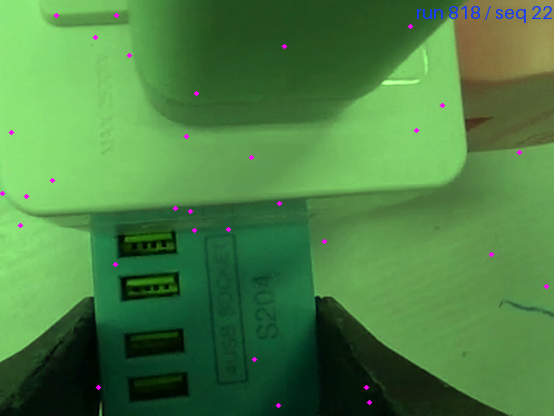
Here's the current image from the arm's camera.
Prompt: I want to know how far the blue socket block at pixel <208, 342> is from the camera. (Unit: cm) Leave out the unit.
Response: 12.7

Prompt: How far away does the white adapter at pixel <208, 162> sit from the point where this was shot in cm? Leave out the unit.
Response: 7.2

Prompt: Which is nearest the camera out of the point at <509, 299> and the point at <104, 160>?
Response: point at <104, 160>

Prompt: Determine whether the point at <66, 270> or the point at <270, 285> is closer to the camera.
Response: point at <270, 285>

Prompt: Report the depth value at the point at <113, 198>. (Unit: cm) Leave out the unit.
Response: 7.1

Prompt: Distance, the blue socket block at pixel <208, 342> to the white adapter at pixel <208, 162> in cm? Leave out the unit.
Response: 6.5

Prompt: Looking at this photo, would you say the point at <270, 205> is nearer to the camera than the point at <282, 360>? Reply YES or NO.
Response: YES

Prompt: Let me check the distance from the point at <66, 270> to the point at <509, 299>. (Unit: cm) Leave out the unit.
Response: 12.5

